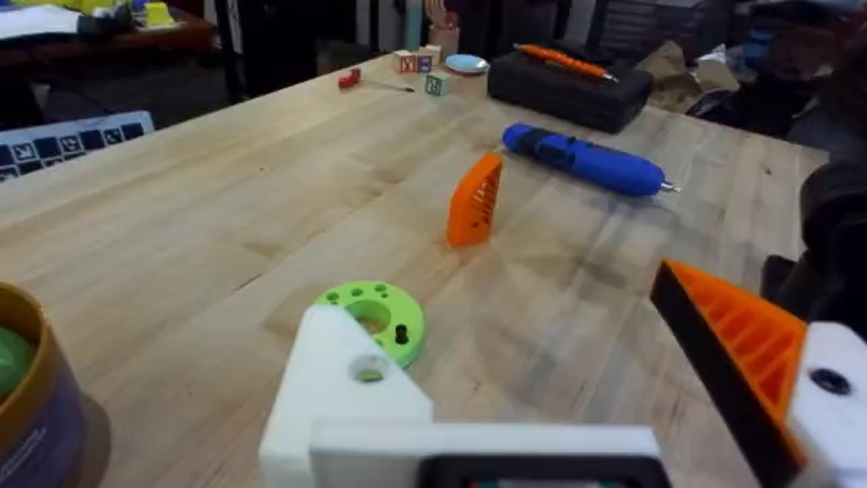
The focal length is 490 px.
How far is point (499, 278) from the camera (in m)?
0.456
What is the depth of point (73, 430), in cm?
25.5
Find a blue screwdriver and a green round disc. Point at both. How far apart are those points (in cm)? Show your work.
Blue screwdriver: pixel (587, 159), depth: about 60.1 cm
Green round disc: pixel (374, 315), depth: about 39.1 cm
Gap in the image plane: about 28.6 cm
Depth gap = 60.1 - 39.1 = 21.0 cm
Straight-line distance = sqrt(gap in the image plane^2 + depth gap^2) = sqrt(28.6^2 + 21.0^2) = 35.5 cm
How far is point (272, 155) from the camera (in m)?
0.613
